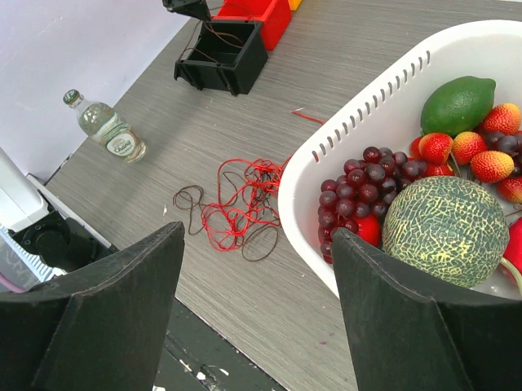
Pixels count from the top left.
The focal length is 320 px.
Query: Estimate the small bottle's real width, not how big it looks in the image.
Result: A grasp on the small bottle requires a jaw opening of about 6.2 cm.
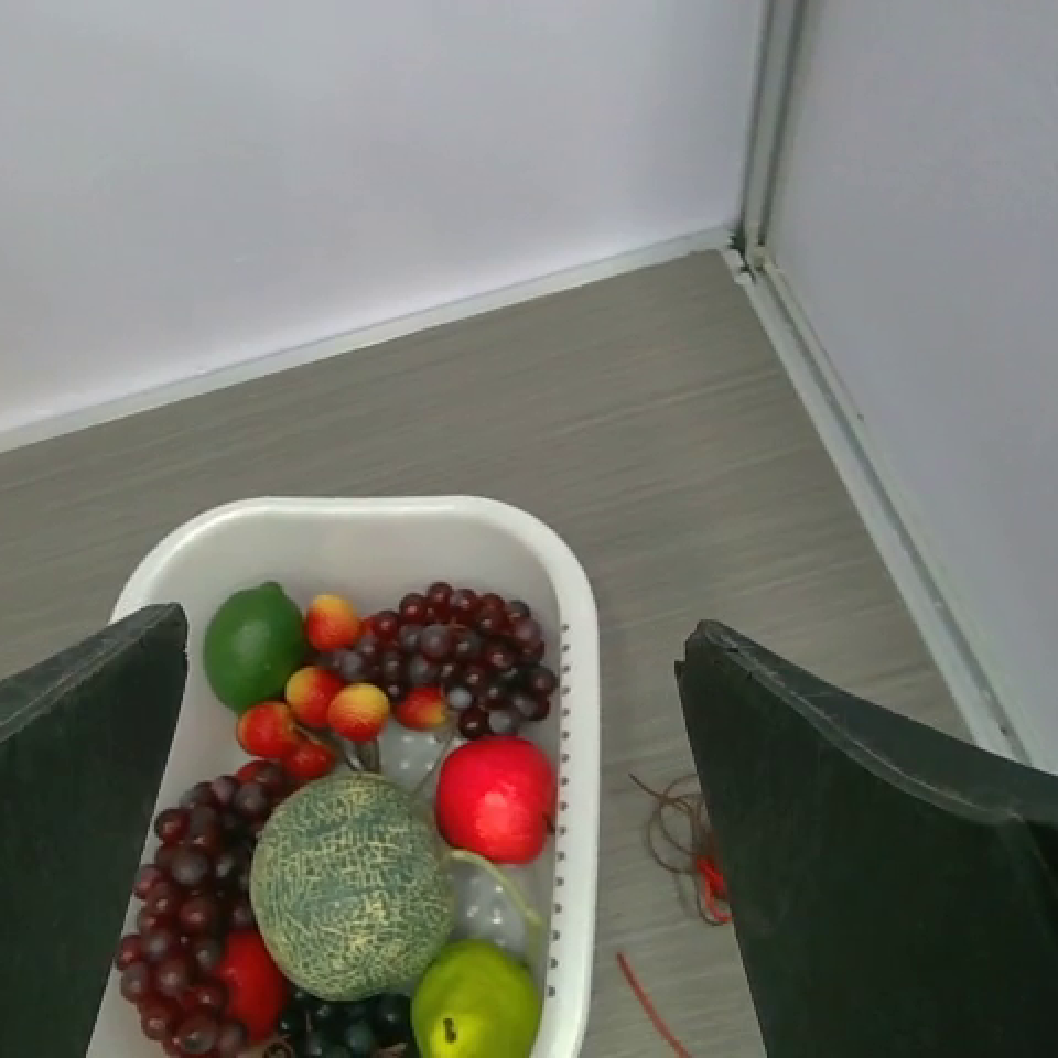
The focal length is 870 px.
Query: Estimate the netted melon's real width, not how big it looks in the image.
Result: A grasp on the netted melon requires a jaw opening of about 10.6 cm.
